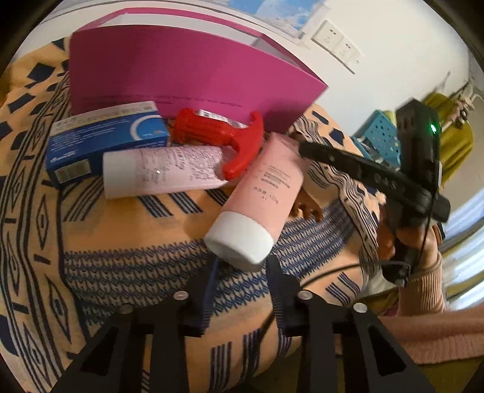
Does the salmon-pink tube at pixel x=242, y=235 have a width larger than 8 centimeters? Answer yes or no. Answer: No
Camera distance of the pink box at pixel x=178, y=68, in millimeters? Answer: ~123 millimeters
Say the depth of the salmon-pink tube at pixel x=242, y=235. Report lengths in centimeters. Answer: ~11.4 centimeters
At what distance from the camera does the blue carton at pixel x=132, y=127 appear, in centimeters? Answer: ~11.9 centimeters
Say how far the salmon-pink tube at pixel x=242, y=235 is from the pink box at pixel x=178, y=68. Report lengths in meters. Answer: ~0.154 meters
